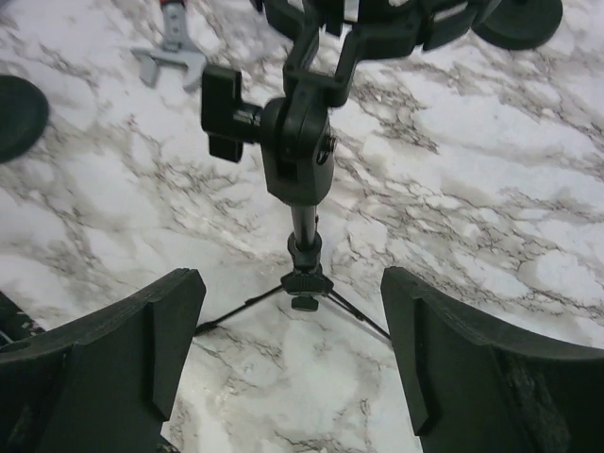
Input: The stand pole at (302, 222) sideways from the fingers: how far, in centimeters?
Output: 0.5 cm to the right to line up with the stand pole at (302, 222).
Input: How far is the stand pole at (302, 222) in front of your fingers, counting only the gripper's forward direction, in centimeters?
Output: About 2.7 cm.
